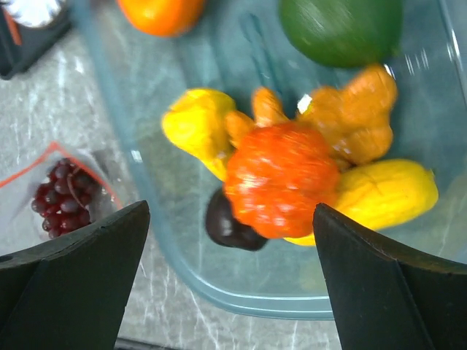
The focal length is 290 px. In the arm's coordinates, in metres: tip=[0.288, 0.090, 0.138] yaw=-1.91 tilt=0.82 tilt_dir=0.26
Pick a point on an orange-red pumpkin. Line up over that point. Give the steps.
Orange-red pumpkin: at (282, 189)
Going straight down, the gripper lands at: (265, 189)
Gap right in the image ≈ 0.011 m
Gap up in the image ≈ 0.002 m
Image right, in the arm's axes = (cos(yaw), sin(yaw)) = (cos(-1.91), sin(-1.91)) = (-0.333, -0.943)
Image up, in the arm's axes = (-sin(yaw), cos(yaw)) = (0.943, -0.333)
Move = gap right · image right + gap up · image up = 0.011 · (-0.333, -0.943) + 0.002 · (0.943, -0.333) = (-0.002, -0.011) m
New position = tip + move = (0.288, 0.090) + (-0.002, -0.011) = (0.286, 0.079) m
Distance to move = √((-0.002)² + (-0.011)²) = 0.011 m
Already lined up (within 0.02 m)? 0.011 < 0.02, so yes
